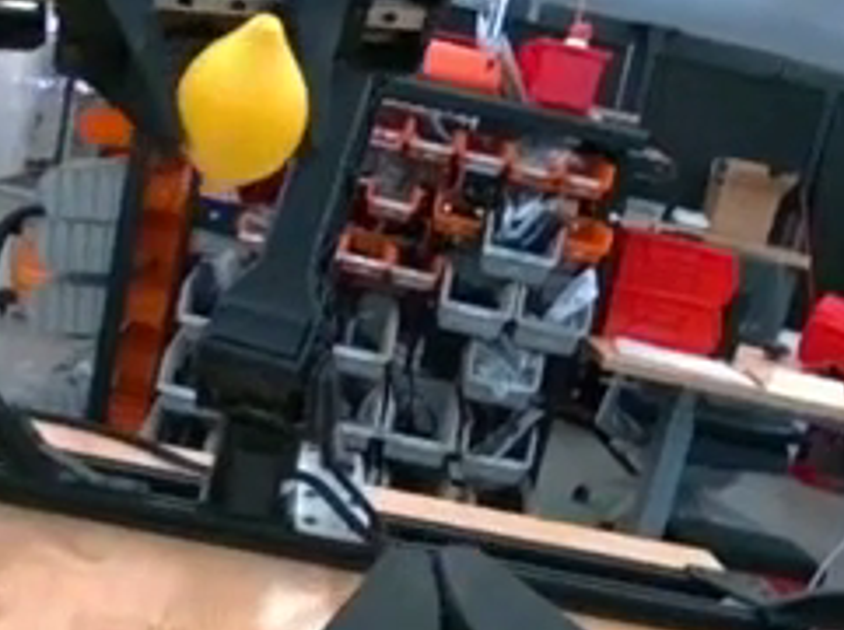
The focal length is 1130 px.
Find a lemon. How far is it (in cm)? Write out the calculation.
Location: (246, 99)
Edges: (214, 40), (266, 177)
Span in pixels = √((266 - 214)² + (177 - 40)²) = 147 px
True span ≈ 4.7 cm
Distance = focal length × true span / span in pixels = 1130 × 4.7 / 147 = 36.1 cm
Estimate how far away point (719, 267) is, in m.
2.484
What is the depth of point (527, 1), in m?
4.689
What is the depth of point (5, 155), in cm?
516.5
